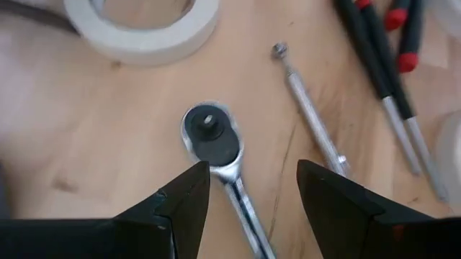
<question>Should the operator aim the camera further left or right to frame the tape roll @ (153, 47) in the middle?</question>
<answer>Left.</answer>
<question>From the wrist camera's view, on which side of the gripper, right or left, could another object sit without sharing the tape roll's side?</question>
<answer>Right.</answer>
